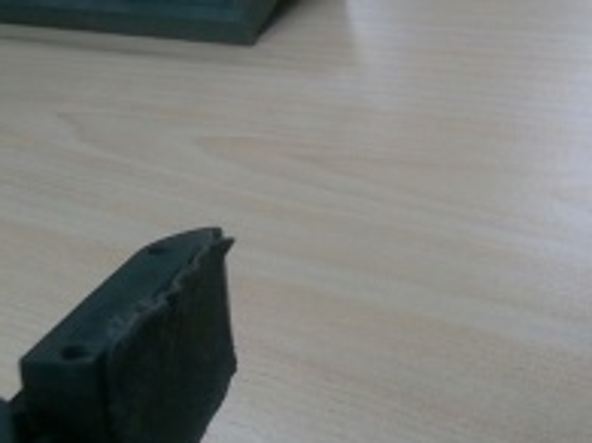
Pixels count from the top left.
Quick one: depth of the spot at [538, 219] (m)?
Depth: 0.20 m.
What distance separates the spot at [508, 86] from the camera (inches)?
The camera is 10 in from the spot at [508, 86].
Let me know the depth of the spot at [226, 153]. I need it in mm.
About 265 mm.
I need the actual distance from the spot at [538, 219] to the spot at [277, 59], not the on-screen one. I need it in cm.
About 17 cm apart.
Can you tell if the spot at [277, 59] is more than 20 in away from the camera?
No.
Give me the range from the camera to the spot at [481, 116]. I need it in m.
0.25 m from the camera.
